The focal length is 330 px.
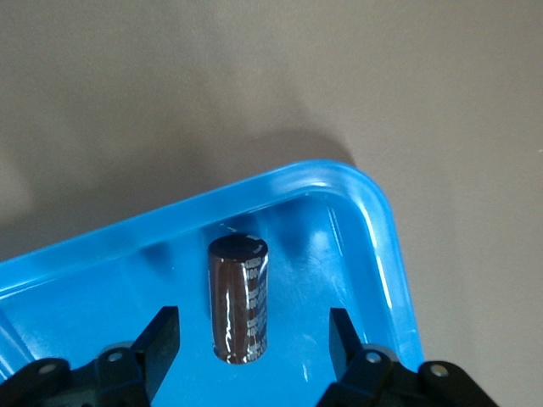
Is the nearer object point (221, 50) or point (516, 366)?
point (221, 50)

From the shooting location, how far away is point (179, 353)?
198 mm

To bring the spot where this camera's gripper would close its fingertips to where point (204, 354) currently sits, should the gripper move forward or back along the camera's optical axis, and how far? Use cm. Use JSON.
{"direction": "forward", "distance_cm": 3.5}

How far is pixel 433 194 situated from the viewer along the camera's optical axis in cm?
17.6

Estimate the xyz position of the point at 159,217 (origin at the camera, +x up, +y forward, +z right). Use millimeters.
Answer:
(-4, 135, -47)

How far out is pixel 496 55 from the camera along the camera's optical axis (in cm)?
15.5

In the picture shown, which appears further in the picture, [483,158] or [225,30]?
[483,158]

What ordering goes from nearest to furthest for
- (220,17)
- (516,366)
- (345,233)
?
(220,17) → (345,233) → (516,366)

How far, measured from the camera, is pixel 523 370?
22.1cm

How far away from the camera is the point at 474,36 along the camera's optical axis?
0.498 feet

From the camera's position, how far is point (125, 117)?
15.5 cm

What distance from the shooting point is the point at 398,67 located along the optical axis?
0.506 ft

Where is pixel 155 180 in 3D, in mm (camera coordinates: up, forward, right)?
(14, 165, -60)

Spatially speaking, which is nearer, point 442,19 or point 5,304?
point 442,19

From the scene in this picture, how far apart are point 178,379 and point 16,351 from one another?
9.5 cm

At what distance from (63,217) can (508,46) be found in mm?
235

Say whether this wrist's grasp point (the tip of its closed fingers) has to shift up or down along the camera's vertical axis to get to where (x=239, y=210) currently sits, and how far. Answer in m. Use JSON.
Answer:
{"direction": "up", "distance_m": 0.061}

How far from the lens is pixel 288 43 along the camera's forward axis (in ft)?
0.487

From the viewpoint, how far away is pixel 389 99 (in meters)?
0.159

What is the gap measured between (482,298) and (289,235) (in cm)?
12.9

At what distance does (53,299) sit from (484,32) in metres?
0.259

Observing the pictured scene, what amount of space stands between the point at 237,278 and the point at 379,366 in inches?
2.75

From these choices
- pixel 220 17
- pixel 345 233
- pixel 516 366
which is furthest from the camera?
pixel 516 366

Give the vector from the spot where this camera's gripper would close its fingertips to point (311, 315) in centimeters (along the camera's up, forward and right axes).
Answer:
(-0.1, 2.9, 3.2)

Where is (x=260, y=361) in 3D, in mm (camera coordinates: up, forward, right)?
(-96, 203, -9)

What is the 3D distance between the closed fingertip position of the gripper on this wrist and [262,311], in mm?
11

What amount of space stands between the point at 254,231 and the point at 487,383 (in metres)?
0.197
